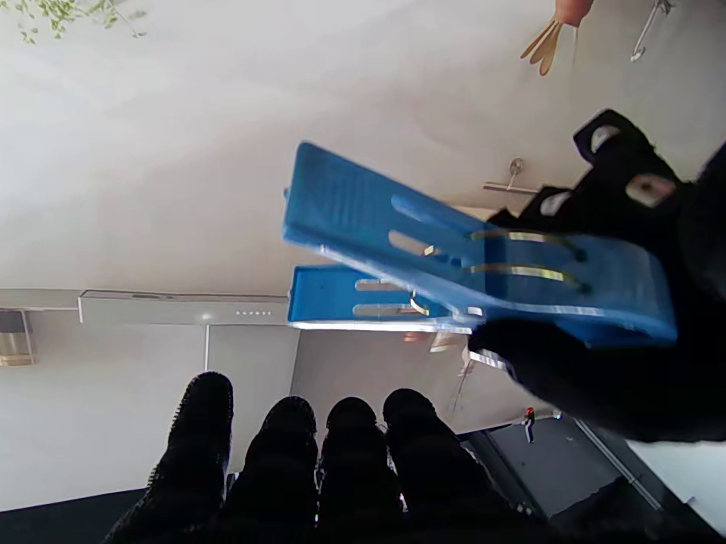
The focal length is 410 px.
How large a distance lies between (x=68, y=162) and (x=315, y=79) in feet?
1.132

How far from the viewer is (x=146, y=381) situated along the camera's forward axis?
73.1 cm

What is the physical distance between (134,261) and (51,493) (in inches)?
22.01

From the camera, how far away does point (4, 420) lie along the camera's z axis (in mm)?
679

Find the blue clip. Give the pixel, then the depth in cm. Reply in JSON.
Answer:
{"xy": [468, 264], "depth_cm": 13.4}

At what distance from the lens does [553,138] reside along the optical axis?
77.5cm

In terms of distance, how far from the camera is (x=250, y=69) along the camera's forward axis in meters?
0.550

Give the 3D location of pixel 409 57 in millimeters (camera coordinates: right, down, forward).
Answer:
(70, -320, 612)

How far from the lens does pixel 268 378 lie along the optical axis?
32.09 inches

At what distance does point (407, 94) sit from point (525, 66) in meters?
0.221

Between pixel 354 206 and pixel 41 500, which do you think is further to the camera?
pixel 41 500

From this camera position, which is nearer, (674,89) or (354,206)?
(354,206)

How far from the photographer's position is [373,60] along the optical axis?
598 millimetres

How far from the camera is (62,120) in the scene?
0.510 meters

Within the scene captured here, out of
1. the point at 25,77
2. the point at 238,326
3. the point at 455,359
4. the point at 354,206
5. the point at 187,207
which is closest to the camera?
the point at 354,206

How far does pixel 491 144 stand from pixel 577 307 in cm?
66.3

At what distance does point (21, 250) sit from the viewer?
0.564 metres

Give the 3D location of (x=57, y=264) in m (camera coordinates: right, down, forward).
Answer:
(-0.436, -0.010, 0.587)
